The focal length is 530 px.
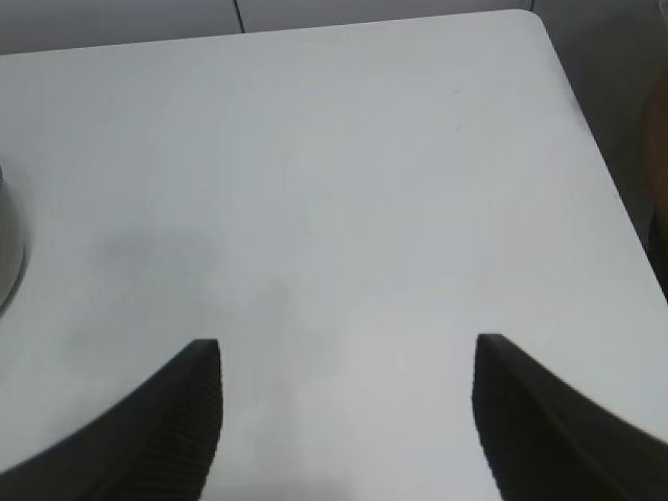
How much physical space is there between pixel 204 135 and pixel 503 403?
45.4cm

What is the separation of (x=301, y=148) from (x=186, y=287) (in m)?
0.167

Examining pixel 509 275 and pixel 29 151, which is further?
pixel 29 151

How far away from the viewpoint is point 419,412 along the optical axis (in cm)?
33.9

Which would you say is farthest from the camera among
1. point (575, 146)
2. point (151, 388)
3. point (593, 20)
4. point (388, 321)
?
point (593, 20)

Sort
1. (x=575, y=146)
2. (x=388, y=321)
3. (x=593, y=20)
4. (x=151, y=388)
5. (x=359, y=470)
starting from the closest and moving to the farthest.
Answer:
(x=151, y=388) < (x=359, y=470) < (x=388, y=321) < (x=575, y=146) < (x=593, y=20)

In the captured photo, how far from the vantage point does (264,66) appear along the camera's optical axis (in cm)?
56.7

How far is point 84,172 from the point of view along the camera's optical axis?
19.17 inches

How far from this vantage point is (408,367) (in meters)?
0.358

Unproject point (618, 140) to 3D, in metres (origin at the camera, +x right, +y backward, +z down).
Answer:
(0.379, -0.730, -0.133)

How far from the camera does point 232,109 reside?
0.529 m

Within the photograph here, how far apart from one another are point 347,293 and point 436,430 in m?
0.114

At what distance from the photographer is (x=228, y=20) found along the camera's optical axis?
614mm

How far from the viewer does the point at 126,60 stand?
59.2cm

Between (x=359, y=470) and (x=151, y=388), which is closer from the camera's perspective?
(x=151, y=388)

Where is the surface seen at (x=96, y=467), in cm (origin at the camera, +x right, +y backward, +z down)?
(-3.2, -7.1, 3.0)

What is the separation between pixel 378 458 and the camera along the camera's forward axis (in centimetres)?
32.2

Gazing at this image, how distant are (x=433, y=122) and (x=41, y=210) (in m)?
0.353

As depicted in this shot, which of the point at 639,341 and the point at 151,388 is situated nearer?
the point at 151,388

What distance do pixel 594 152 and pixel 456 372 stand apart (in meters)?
0.242

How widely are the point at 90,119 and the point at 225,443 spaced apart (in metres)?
0.362

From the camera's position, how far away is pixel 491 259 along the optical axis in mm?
406

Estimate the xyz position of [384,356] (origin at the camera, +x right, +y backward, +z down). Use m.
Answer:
(0.032, -0.364, 0.080)
